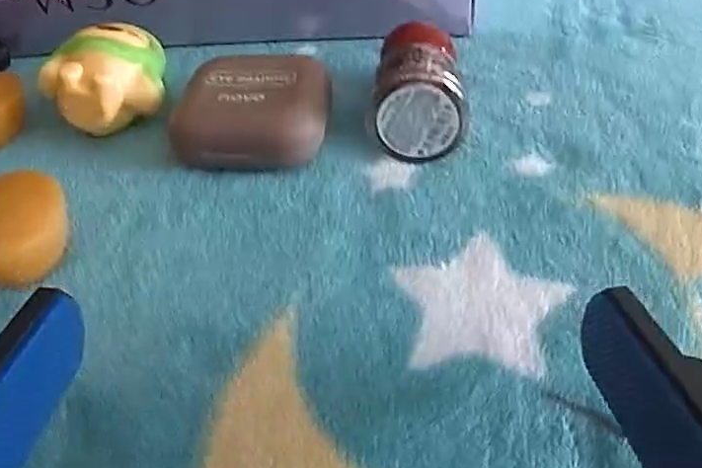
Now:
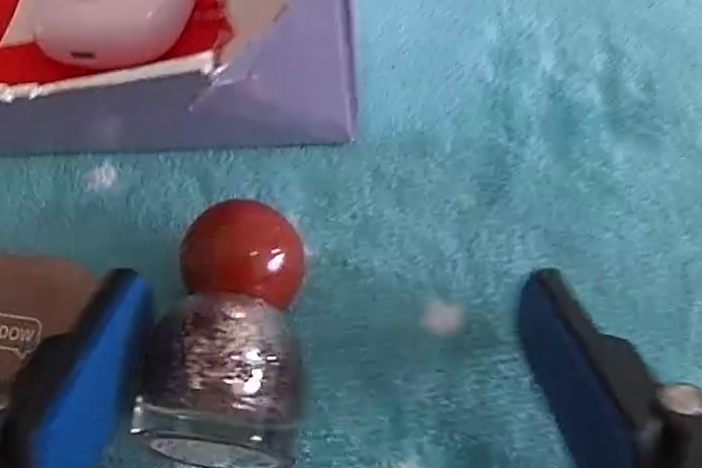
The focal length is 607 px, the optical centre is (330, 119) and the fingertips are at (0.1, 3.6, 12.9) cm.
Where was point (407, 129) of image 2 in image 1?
[503, 31]
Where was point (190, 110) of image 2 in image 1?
out of view
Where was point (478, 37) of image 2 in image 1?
[540, 0]
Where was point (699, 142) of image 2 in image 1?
[687, 43]
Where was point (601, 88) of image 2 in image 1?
[620, 20]
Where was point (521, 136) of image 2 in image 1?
[573, 35]
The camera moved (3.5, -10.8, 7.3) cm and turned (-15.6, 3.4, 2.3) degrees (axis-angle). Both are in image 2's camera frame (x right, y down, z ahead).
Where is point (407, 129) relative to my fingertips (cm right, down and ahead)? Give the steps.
Same point in image 1: (503, 31)
Lens distortion: small
With the camera's turn undone = (503, 31) rotated by (15.6, -3.4, -2.3) degrees = (470, -153)
Shift in y = -153 − 129 = -282 px
Pixels from centre = -153 − 119 = -272 px
Depth = (focal length × move down − pixels from centre × move ahead) / shift = (607 × (-10.8) − (-272) × 7.3) / (-282) = (-6555.6 − (-1985.6)) / (-282) = -4570 / (-282) = 16.2 cm
Right of the camera = (x − centre x) × depth / focal length = (407 − 330) × 16.2 / 607 = 2.1 cm
Down from the camera = (y − centre y) × depth / focal length = (129 − 119) × 16.2 / 607 = 0.3 cm
From the fingertips = (right, down, depth) − fingertips = (2.1, 0.3, 16.2) − (0.1, 3.6, 12.9) = (2.0, -3.3, 3.3) cm
Is that point where the fingertips would close? no
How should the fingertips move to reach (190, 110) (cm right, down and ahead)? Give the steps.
Same point in image 1: out of view, so can't triangulate
Estimated depth ≈ 13.7 cm
Right of the camera = (x − centre x) × depth / focal length = (190 − 330) × 13.7 / 607 = -3.2 cm
Down from the camera = (y − centre y) × depth / focal length = (110 − 119) × 13.7 / 607 = -0.2 cm
From the fingertips = (right, down, depth) − fingertips = (-3.2, -0.2, 13.7) − (0.1, 3.6, 12.9) = (-3.3, -3.8, 0.8) cm
Is that point where the fingertips would close? no
